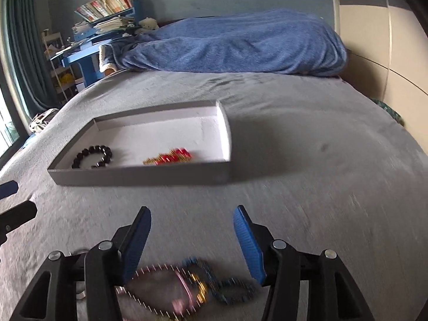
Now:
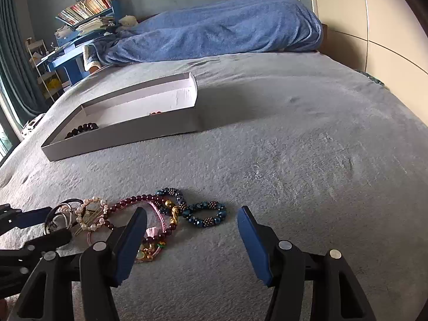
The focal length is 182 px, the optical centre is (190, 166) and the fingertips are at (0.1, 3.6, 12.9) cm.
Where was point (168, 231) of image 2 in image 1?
[195, 307]
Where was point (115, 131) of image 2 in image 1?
[135, 174]
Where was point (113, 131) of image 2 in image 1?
[133, 173]
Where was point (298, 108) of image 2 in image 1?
[328, 160]
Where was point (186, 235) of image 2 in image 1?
[214, 312]
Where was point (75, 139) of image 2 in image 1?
[86, 172]
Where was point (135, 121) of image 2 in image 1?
[160, 168]
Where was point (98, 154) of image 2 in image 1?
[112, 193]
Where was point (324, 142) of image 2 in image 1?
[352, 209]
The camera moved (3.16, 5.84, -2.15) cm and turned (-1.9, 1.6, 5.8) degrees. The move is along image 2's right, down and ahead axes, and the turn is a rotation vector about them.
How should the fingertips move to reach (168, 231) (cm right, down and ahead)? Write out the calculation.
Match in image 1: (195, 307)
Lens distortion: too large to triangulate
Estimated depth ≈ 14.1 cm
Right of the camera ≈ -1.8 cm
Down from the camera ≈ 5.3 cm
Offset = (right, down, depth) − fingertips = (-1.8, 5.3, 14.1) − (0.1, 3.6, 12.9) = (-1.9, 1.7, 1.2) cm
Between the fingers? no
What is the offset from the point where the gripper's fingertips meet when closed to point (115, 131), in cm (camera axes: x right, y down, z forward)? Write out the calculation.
Match in image 1: (135, 174)
Lens distortion: too large to triangulate
Estimated depth ≈ 23.8 cm
Right of the camera ≈ -10.6 cm
Down from the camera ≈ -4.9 cm
Offset = (right, down, depth) − fingertips = (-10.6, -4.9, 23.8) − (0.1, 3.6, 12.9) = (-10.7, -8.5, 10.9) cm
Between the fingers? no
